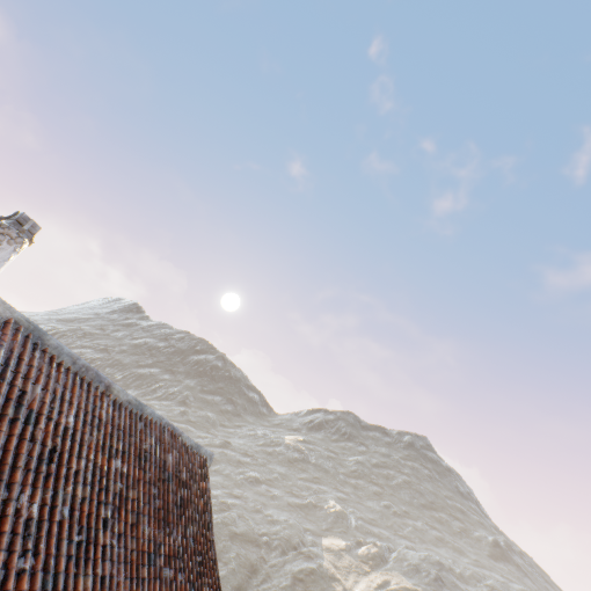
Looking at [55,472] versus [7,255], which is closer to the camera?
[55,472]

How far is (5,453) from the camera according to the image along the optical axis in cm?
506

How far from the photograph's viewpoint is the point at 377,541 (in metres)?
52.9

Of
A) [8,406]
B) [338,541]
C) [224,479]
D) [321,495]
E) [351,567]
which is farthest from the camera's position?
[321,495]

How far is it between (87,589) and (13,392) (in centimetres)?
296

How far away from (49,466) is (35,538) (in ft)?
2.99

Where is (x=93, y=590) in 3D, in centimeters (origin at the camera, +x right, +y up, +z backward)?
(-290, -421, -572)

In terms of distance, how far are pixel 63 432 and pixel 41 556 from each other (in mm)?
1692

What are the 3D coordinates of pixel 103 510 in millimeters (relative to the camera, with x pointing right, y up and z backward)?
(-3200, -3558, -6535)

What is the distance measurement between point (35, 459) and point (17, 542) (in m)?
1.02

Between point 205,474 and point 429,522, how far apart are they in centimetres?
7813

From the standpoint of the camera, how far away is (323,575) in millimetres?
39938

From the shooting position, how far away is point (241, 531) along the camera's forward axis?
4247 cm

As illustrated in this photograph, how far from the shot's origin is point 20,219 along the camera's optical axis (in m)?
7.86

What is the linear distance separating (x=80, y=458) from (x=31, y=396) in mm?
1361

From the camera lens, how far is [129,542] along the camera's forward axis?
6.82m

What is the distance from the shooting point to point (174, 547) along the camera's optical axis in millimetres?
8241

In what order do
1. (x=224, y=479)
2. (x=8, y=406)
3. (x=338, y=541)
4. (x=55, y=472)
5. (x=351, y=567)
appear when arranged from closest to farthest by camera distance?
(x=8, y=406) → (x=55, y=472) → (x=351, y=567) → (x=338, y=541) → (x=224, y=479)

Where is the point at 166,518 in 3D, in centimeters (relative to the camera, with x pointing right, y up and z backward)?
(-272, -467, -826)

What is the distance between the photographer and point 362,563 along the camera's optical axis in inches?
1843

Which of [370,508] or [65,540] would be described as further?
[370,508]

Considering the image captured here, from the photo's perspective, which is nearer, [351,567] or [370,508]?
[351,567]

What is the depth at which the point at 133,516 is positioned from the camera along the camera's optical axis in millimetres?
7223
